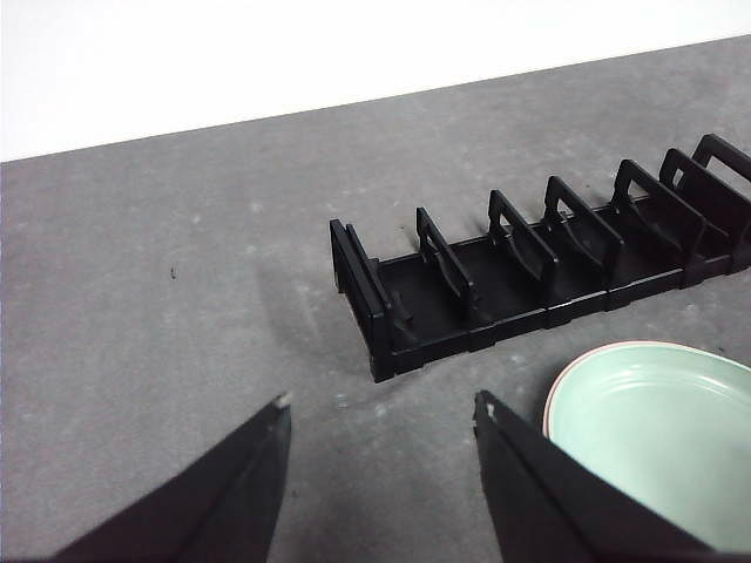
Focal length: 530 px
gripper lateral delta to the green plate seen at 653,415:
198 millimetres right.
fingertip-to-rack seen at 444,299 lateral offset:
53 millimetres right.
axial distance tip to the green plate seen at 653,415:
232 millimetres.
